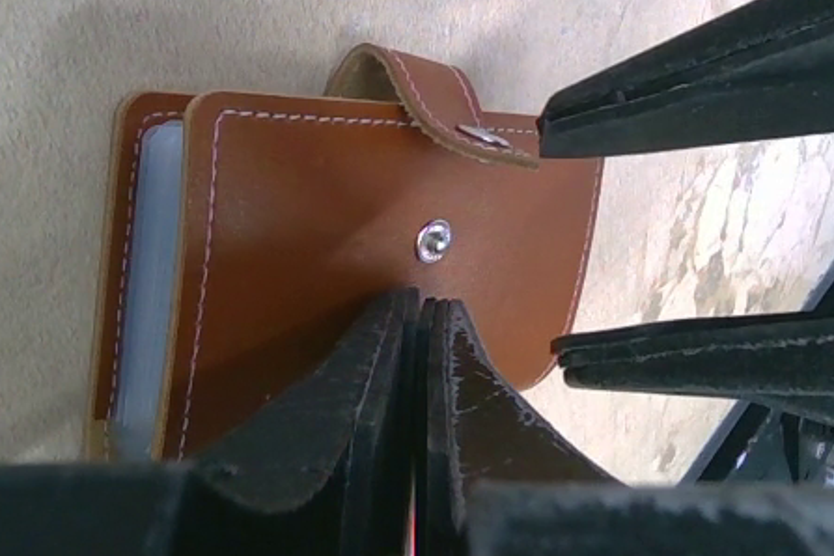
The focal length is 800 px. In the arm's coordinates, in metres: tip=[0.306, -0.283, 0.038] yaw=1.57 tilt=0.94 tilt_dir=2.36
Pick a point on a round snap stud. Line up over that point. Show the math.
Round snap stud: at (433, 239)
Spot straight below the gripper: (315, 268)
Offset right in the picture: about 0.007 m
Offset up in the picture: about 0.012 m
Picture right, in the arm's axes = (cos(yaw), sin(yaw)) = (cos(1.57), sin(1.57)) = (0.001, 1.000)
Picture up, in the arm's axes = (-sin(yaw), cos(yaw)) = (-1.000, 0.001)
Move = offset right * picture right + offset up * picture up = 0.007 * (0.001, 1.000) + 0.012 * (-1.000, 0.001) = (-0.012, 0.007) m
New position = tip + move = (0.306, -0.283) + (-0.012, 0.007) = (0.294, -0.276) m
Length of the move = sqrt((-0.012)^2 + 0.007^2) = 0.014 m
Lined up to begin with (within 0.02 m)? 0.014 < 0.02, so yes
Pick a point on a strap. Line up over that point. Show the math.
Strap: at (428, 92)
Spot straight below the gripper: (315, 268)
Offset right in the picture: about 0.006 m
Offset up in the picture: about 0.040 m
Picture right, in the arm's axes = (cos(yaw), sin(yaw)) = (cos(1.57), sin(1.57)) = (0.001, 1.000)
Picture up, in the arm's axes = (-sin(yaw), cos(yaw)) = (-1.000, 0.001)
Move = offset right * picture right + offset up * picture up = 0.006 * (0.001, 1.000) + 0.040 * (-1.000, 0.001) = (-0.040, 0.006) m
New position = tip + move = (0.306, -0.283) + (-0.040, 0.006) = (0.266, -0.277) m
Length of the move = sqrt((-0.040)^2 + 0.006^2) = 0.040 m
Lined up to begin with (within 0.02 m)? 0.040 >= 0.02, so no
